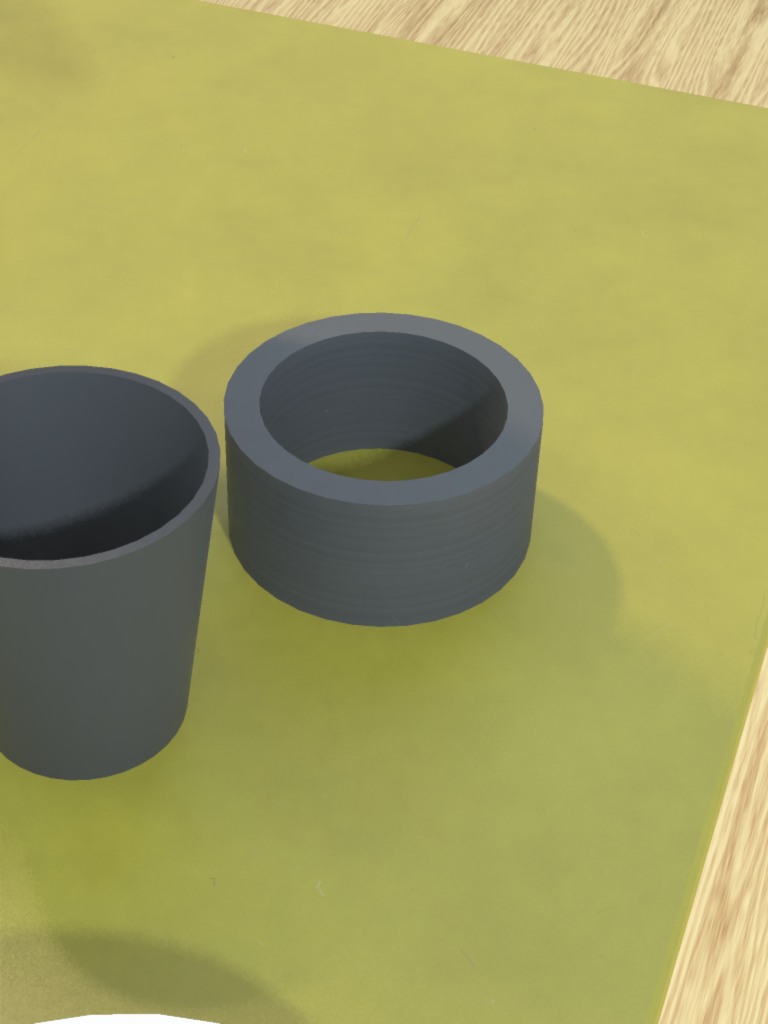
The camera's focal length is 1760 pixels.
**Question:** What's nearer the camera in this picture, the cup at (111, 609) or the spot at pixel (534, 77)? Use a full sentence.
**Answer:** Of the spot at pixel (534, 77) and the cup at (111, 609), the one nearer the lens is the cup at (111, 609).

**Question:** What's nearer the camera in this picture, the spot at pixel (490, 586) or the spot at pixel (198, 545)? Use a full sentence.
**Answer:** Of the spot at pixel (198, 545) and the spot at pixel (490, 586), the one nearer the lens is the spot at pixel (198, 545).

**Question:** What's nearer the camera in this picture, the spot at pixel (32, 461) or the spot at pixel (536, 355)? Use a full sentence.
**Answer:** Of the spot at pixel (536, 355) and the spot at pixel (32, 461), the one nearer the lens is the spot at pixel (32, 461).

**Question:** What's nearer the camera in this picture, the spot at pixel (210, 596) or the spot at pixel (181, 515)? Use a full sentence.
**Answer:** Of the spot at pixel (181, 515) and the spot at pixel (210, 596), the one nearer the lens is the spot at pixel (181, 515).

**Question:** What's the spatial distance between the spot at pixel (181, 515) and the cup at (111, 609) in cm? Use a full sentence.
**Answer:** The vector from the spot at pixel (181, 515) to the cup at (111, 609) has a length of 2.9 cm.

